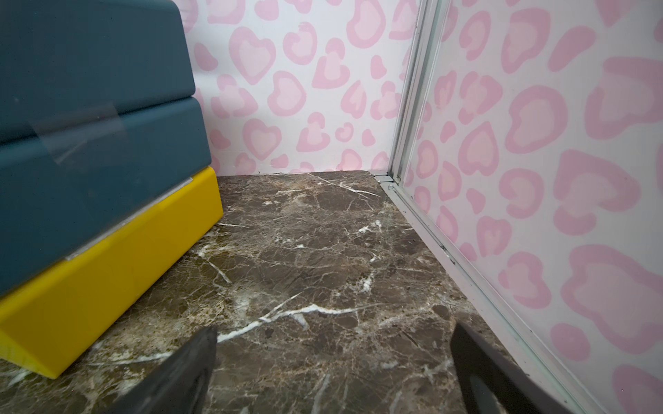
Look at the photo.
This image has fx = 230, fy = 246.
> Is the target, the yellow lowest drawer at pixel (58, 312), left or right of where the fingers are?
left
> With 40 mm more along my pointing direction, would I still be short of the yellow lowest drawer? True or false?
true
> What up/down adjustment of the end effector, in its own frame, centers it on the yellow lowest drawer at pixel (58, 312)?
47 mm down
